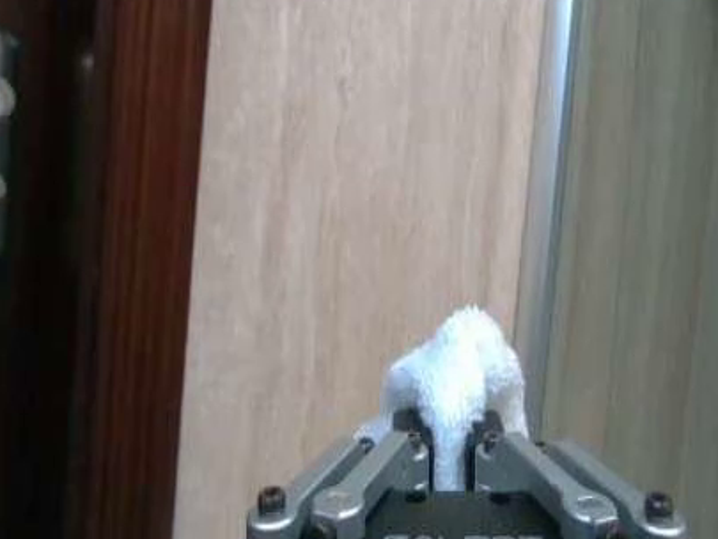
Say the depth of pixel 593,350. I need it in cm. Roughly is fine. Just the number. 70
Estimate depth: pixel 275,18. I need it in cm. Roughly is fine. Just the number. 48
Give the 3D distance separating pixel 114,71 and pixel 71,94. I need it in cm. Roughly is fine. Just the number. 5
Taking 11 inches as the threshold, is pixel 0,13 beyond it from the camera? yep
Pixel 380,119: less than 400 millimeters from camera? nope
